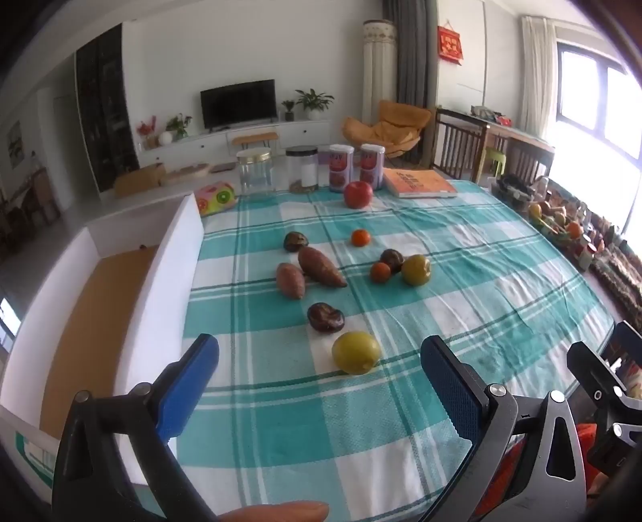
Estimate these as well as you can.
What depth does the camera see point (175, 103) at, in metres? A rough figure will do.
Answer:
2.09 m.
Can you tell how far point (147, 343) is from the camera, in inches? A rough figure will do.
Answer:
8 in.
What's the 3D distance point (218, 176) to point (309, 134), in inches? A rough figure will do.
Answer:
45 in.
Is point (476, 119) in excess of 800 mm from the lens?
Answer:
Yes.
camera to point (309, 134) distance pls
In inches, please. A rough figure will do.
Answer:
102 in.
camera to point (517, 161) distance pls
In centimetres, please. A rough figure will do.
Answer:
230 cm.
